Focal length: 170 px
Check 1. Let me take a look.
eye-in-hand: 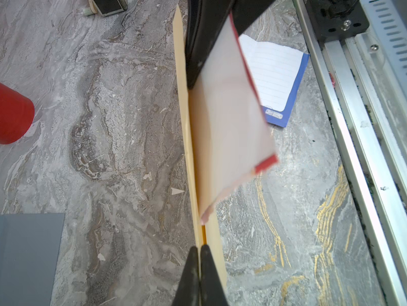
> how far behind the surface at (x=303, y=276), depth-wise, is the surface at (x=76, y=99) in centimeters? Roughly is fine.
11
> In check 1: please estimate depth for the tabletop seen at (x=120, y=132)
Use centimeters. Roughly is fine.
27
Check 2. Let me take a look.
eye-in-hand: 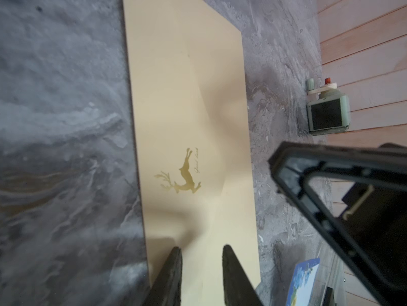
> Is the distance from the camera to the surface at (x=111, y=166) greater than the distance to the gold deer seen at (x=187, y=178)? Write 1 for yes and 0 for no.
0
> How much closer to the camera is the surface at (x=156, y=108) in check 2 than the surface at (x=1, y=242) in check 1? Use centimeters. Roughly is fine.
16
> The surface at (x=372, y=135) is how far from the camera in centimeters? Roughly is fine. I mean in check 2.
44
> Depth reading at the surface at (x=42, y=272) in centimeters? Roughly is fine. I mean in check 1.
23
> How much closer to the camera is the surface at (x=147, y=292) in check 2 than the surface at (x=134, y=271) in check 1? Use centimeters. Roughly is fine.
13
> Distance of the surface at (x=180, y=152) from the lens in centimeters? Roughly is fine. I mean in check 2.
10
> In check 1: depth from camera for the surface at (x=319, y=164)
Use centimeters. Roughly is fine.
22
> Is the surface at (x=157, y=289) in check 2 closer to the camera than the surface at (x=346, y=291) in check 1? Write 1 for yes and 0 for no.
1
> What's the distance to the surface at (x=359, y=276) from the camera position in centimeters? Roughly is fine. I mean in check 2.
7
